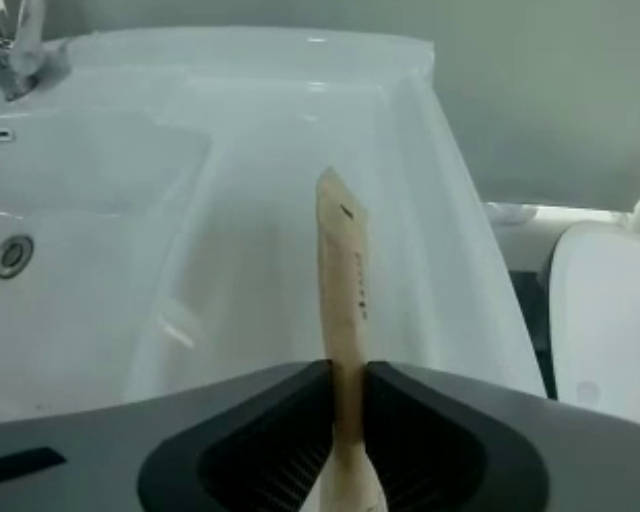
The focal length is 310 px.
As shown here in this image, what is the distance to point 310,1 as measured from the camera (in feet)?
1.173

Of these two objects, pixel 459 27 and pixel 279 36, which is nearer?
pixel 279 36

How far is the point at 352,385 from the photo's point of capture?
0.348 ft

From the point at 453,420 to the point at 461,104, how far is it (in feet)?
1.814

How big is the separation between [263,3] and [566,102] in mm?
571

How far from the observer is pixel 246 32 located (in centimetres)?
28.9

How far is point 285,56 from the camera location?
11.88 inches

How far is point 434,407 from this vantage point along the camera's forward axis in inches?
3.03

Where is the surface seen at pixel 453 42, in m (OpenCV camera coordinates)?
(0.203, -0.331, 0.387)

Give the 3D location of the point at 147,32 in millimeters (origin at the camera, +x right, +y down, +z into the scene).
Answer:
(-211, -251, 290)

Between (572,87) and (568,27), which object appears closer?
(568,27)

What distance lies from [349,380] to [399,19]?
0.481 metres

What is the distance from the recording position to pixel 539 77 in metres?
0.409

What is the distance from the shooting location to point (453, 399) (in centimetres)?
7.9

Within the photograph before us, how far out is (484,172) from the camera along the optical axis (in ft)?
1.968

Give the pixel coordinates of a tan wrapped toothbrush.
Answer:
[341,290]

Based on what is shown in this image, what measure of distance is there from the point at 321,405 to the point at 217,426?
41mm
